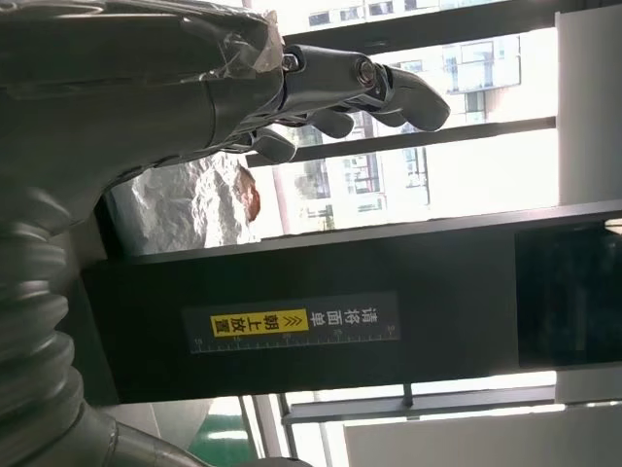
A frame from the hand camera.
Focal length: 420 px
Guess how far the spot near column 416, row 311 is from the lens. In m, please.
It's about 0.330 meters away.
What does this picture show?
A grey robotic hand is held near a black panel marked with Chinese text and a ruler scale, with a shiny silver package and bright windows behind it.
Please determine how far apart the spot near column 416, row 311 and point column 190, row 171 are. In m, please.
~0.282 meters
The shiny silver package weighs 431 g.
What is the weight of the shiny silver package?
431 g
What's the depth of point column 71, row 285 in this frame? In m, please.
0.365 meters or so.
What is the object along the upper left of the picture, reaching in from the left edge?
It is a grey robotic hand with jointed fingers.
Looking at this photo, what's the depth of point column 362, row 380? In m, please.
It's roughly 0.353 meters from the lens.
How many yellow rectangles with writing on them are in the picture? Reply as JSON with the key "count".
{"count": 1}
